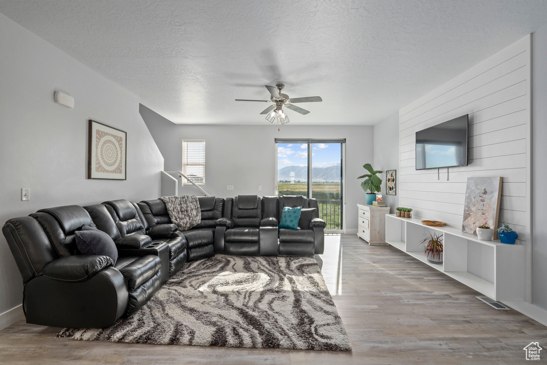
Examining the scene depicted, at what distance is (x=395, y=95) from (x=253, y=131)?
3.43 metres

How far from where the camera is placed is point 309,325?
2285mm

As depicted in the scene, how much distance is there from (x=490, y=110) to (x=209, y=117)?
194 inches

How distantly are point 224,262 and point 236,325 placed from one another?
1.89 metres

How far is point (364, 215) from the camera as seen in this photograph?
5.78 metres

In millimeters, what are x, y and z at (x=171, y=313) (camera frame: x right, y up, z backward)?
(-968, -1245, -2488)

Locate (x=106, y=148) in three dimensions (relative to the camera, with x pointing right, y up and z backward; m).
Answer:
(-2.40, 0.49, -3.76)

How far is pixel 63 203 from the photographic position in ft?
9.89

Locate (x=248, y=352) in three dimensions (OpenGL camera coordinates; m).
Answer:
(-0.19, -1.28, -1.96)

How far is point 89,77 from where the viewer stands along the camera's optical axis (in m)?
3.43

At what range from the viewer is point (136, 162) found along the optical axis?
15.2ft

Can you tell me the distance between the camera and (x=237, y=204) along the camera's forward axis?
5121 mm

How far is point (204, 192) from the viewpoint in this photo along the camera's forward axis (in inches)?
243

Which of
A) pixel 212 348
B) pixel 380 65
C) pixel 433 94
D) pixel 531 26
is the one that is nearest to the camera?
pixel 212 348

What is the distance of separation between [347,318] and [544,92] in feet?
9.05

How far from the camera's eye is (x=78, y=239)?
7.84ft

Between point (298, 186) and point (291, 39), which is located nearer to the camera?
point (291, 39)

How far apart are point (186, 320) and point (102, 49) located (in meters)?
2.99

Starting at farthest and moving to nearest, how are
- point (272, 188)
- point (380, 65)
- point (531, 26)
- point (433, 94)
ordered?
point (272, 188), point (433, 94), point (380, 65), point (531, 26)

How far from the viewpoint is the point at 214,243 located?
449cm

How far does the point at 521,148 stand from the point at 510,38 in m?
1.10

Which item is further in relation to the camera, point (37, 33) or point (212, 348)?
point (37, 33)

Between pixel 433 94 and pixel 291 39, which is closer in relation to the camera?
pixel 291 39
